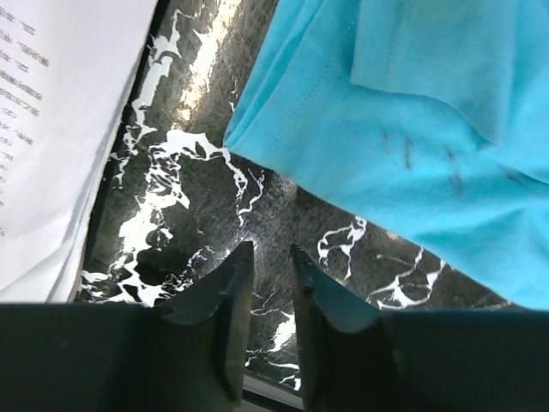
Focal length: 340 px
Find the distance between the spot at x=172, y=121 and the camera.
~145 mm
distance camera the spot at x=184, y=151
~153 mm
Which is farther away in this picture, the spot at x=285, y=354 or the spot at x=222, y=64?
the spot at x=285, y=354
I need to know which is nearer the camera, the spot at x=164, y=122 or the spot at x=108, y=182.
the spot at x=164, y=122
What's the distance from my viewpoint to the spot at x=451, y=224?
~155 mm
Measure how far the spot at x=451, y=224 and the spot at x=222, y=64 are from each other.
~123 mm
